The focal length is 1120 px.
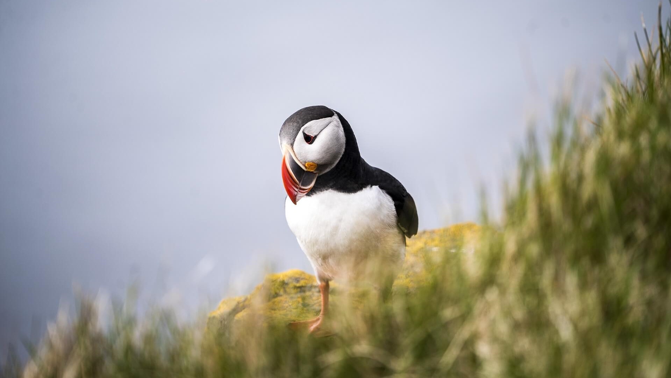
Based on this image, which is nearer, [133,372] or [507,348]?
[507,348]

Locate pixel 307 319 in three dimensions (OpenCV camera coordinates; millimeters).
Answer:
(-172, 802, 6855)

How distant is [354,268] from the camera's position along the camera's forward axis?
6.52 metres

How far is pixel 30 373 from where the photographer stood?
4.98 meters

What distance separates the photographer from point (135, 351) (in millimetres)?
4961

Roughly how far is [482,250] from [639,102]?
4.19 ft

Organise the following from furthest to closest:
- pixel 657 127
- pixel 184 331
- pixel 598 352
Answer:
pixel 184 331, pixel 657 127, pixel 598 352

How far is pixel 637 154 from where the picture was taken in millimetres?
4148

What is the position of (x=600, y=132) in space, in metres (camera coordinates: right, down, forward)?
(1.12, -0.24, 4.70)

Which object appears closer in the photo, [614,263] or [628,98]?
[614,263]

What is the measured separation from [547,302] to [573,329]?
17 cm

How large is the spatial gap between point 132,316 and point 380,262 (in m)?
1.19

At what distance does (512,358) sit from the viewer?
3.51 m

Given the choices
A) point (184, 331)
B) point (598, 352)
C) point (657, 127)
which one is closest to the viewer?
point (598, 352)

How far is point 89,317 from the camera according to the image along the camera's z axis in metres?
5.08

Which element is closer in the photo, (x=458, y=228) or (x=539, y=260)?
(x=539, y=260)

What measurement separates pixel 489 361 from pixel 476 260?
1.64 feet

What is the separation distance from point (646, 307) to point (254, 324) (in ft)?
5.25

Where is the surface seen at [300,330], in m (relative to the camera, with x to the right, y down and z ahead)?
(-0.15, 0.62, 4.94)

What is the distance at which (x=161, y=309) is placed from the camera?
5195 millimetres

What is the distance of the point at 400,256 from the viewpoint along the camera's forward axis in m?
7.05

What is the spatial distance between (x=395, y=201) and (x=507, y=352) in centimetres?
353

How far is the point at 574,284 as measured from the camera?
352 cm
